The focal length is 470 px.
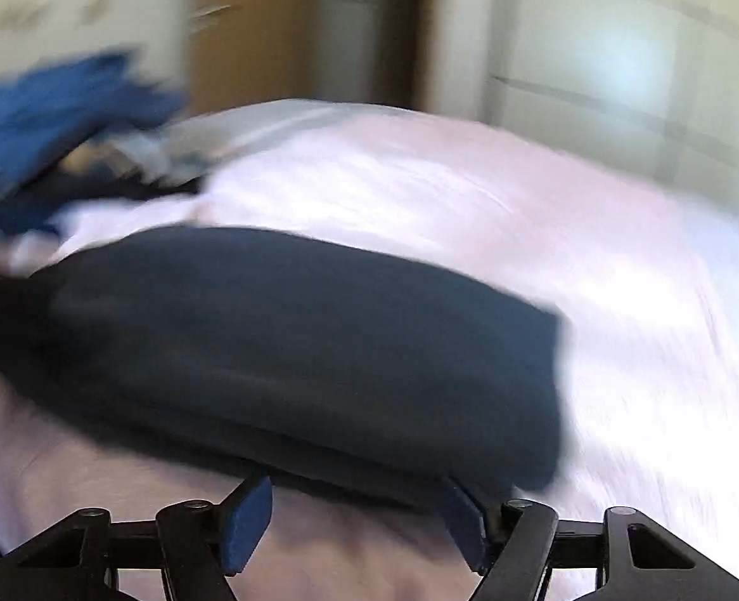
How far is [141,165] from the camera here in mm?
551

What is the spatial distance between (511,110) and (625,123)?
60.1cm

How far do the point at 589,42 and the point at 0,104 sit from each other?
2344mm

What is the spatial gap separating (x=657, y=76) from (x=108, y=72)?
7.283 ft

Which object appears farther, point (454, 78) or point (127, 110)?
point (454, 78)

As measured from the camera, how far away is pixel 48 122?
46.1 cm

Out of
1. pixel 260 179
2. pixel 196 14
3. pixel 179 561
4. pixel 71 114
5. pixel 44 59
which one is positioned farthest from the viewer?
pixel 196 14

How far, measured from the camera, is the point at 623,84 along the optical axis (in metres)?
1.87

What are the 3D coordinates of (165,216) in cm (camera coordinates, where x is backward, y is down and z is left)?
(-54.9, -11.2, 25.4)

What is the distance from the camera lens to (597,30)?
6.024ft

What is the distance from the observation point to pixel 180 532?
0.249ft

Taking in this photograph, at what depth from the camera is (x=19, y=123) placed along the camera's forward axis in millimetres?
446

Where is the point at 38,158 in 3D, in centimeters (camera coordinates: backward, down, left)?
(-45.2, -19.0, 39.6)

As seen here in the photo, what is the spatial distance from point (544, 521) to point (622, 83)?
7.929 feet

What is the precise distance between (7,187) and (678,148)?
2.39 meters

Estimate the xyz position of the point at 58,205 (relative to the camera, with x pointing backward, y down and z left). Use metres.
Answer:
(-0.504, -0.136, 0.394)

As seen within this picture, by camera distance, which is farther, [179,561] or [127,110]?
[127,110]

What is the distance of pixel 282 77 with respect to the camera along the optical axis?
2332mm

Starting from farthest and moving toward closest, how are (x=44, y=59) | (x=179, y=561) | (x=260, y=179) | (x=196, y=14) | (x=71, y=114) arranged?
(x=196, y=14)
(x=44, y=59)
(x=260, y=179)
(x=71, y=114)
(x=179, y=561)

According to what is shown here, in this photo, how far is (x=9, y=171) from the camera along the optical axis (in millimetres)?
431

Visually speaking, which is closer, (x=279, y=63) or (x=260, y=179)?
(x=260, y=179)

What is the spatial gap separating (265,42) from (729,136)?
2.25m

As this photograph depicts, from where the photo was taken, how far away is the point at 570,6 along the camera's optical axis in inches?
73.19
